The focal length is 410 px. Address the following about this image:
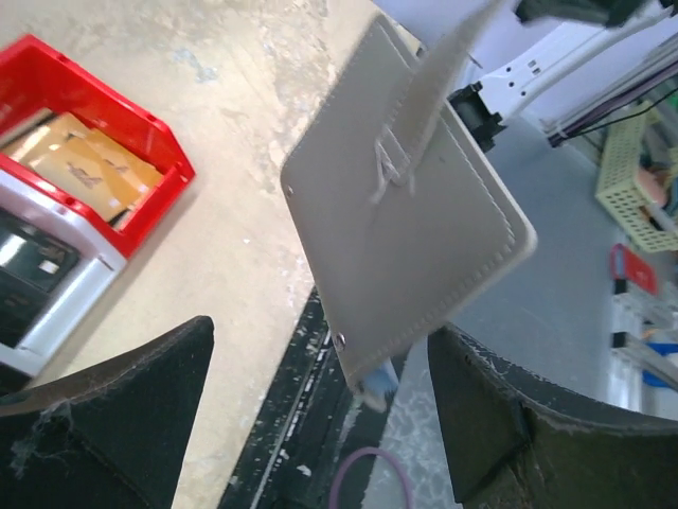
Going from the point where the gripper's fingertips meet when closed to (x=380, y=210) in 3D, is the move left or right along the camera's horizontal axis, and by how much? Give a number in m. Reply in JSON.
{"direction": "right", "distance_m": 0.022}

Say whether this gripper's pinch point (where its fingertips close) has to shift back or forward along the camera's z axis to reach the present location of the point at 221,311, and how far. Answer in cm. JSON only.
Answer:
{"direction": "forward", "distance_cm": 30.2}

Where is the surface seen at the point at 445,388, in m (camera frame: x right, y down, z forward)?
(0.030, 0.039, 0.123)

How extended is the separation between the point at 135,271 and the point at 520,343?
546mm

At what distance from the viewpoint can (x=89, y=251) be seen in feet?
1.226

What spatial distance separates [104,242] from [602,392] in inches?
30.14

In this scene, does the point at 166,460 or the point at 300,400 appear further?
the point at 300,400

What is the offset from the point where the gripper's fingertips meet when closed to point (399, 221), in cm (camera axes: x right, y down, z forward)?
(2.9, -3.9, 0.6)

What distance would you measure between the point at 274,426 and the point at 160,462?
361mm

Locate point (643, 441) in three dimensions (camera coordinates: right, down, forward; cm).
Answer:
(3.3, 2.0, 4.5)

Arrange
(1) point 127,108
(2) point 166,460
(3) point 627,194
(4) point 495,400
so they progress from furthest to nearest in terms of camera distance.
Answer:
(3) point 627,194, (1) point 127,108, (2) point 166,460, (4) point 495,400

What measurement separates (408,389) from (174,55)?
51.6cm

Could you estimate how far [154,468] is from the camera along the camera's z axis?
10.1 centimetres

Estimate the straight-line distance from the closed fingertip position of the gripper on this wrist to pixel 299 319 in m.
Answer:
0.349

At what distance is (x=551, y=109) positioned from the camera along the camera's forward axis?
2.718 feet

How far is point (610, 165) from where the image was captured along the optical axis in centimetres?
87.6

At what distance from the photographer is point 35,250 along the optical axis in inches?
14.58

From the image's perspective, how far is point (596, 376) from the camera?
695 mm

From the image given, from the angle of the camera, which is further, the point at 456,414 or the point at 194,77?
the point at 194,77

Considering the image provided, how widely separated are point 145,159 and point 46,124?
0.097 meters

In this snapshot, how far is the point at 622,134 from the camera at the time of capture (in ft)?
3.021

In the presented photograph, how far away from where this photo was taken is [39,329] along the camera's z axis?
334mm

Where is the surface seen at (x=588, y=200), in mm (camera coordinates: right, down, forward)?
(507, -119, 849)

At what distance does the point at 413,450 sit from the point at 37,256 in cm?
45.1

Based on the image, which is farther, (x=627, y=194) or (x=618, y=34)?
(x=627, y=194)

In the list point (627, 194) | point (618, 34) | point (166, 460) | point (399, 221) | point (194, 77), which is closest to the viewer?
point (166, 460)

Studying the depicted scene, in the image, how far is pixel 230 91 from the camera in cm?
53.9
